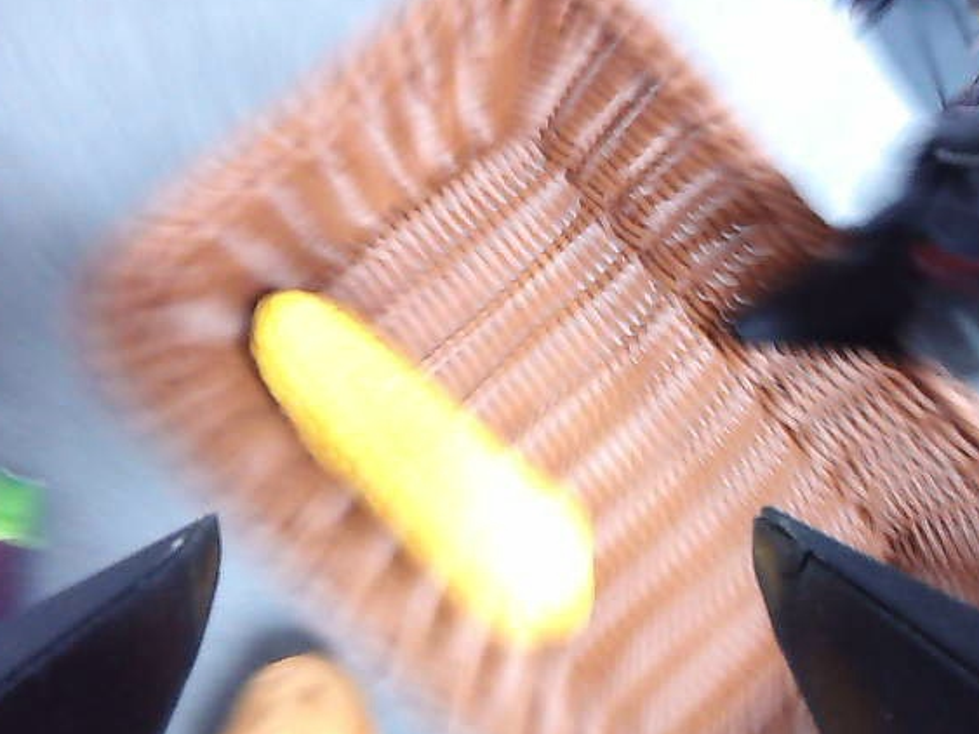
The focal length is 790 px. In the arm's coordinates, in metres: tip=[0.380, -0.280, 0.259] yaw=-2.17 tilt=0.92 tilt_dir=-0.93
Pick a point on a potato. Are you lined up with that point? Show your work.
Potato: pixel (294, 726)
Going straight down, the gripper lands at: (283, 682)
Offset right in the picture ≈ 0.005 m
Offset up in the picture ≈ -0.015 m
Picture right, in the arm's axes = (cos(yaw), sin(yaw)) = (cos(-2.17), sin(-2.17)) = (-0.564, -0.826)
Picture up, in the arm's axes = (-sin(yaw), cos(yaw)) = (0.826, -0.564)
Move = offset right × picture right + offset up × picture up = 0.005 × (-0.564, -0.826) + (-0.015) × (0.826, -0.564) = (-0.015, 0.004) m
Target = tip + move = (0.380, -0.280) + (-0.015, 0.004) = (0.365, -0.276) m
Distance to move = √((-0.015)² + 0.004²) = 0.016 m
Lined up (within 0.02 m)? 0.016 < 0.02, so yes
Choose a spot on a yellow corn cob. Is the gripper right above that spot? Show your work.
Yellow corn cob: pixel (426, 465)
Going straight down, the gripper lands at: (283, 682)
Offset right in the picture ≈ 0.032 m
Offset up in the picture ≈ 0.067 m
Picture right, in the arm's axes = (cos(yaw), sin(yaw)) = (cos(-2.17), sin(-2.17)) = (-0.564, -0.826)
Picture up, in the arm's axes = (-sin(yaw), cos(yaw)) = (0.826, -0.564)
Move = offset right × picture right + offset up × picture up = 0.032 × (-0.564, -0.826) + 0.067 × (0.826, -0.564) = (0.037, -0.064) m
Target = tip + move = (0.380, -0.280) + (0.037, -0.064) = (0.417, -0.344) m
Distance to move = √(0.037² + (-0.064)²) = 0.074 m
Lined up (within 0.02 m)? 0.074 ≥ 0.02, so no
